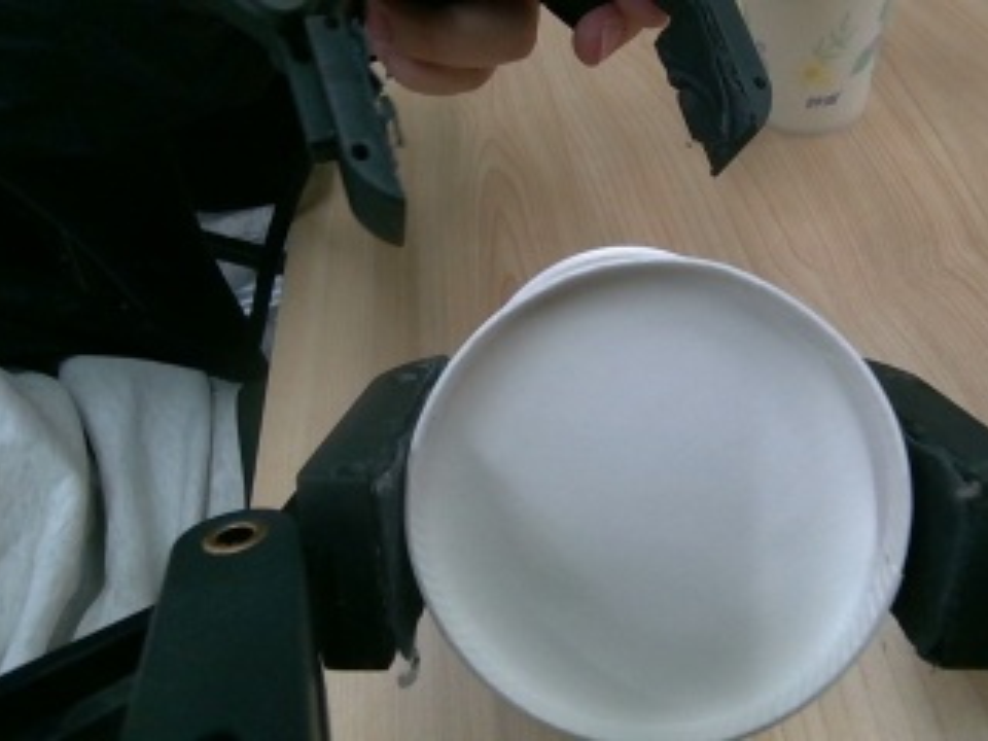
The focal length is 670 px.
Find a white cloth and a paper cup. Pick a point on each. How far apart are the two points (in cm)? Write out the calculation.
White cloth: pixel (87, 455), depth ≈ 30.4 cm
Paper cup: pixel (656, 517), depth ≈ 7.6 cm
Difference across the image ≈ 23.6 cm
Depth difference = 30.4 - 7.6 = 22.8 cm
Total distance = sqrt(difference across the image^2 + depth difference^2) = sqrt(23.6^2 + 22.8^2) = 32.8 cm
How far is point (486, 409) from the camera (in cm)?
7.6
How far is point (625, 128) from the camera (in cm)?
37.2
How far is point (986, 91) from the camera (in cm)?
32.1
